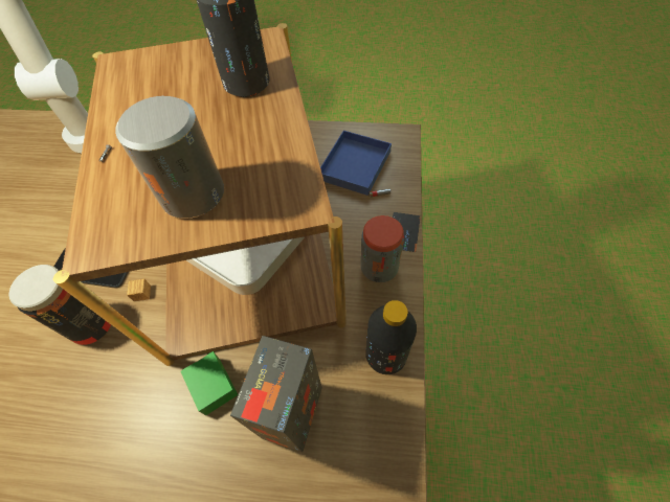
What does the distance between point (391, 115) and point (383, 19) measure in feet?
2.80

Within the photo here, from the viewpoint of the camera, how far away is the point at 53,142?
3.145 ft

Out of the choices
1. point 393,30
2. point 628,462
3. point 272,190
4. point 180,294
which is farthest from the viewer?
point 393,30

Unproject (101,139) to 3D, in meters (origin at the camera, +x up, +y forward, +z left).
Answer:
(0.145, 0.528, 0.304)

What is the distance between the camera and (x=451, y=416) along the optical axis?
1235 mm

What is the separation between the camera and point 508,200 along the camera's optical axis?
1.66 m

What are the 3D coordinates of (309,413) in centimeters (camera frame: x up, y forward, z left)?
(-22.7, 56.7, 3.6)

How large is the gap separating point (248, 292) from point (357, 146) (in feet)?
1.37

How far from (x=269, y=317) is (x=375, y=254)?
208 millimetres

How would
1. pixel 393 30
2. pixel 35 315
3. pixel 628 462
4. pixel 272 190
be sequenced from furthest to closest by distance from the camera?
pixel 393 30 > pixel 628 462 > pixel 35 315 > pixel 272 190

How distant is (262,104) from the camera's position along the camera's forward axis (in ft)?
1.82

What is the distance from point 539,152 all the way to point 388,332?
5.298 feet

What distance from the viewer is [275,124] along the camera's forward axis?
20.88 inches

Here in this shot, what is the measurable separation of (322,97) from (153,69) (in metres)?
1.55

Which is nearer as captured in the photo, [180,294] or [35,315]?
[35,315]

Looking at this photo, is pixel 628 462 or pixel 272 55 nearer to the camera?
pixel 272 55

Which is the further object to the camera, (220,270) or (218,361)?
(220,270)

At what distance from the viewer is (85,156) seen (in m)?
0.51

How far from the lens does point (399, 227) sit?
2.129 ft

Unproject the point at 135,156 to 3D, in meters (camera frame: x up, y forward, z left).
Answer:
(0.087, 0.373, 0.183)

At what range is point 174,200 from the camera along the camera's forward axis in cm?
42.2

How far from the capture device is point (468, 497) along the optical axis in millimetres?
1123

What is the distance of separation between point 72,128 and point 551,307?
149.7 centimetres
